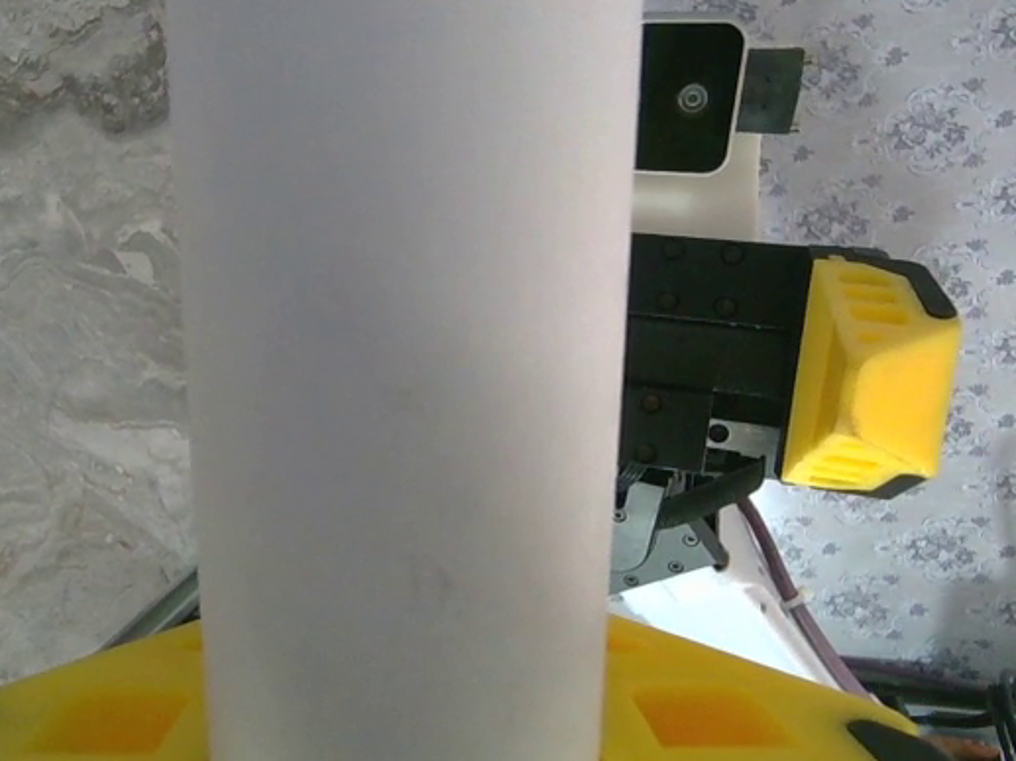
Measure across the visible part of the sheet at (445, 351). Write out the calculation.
Physical span ≈ 3.0 cm
Opposite edges: (189, 351), (623, 351)
Span in pixels = 623 - 189 = 434 px
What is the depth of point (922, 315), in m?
0.159
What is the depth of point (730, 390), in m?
0.221
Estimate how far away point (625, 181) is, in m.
0.051
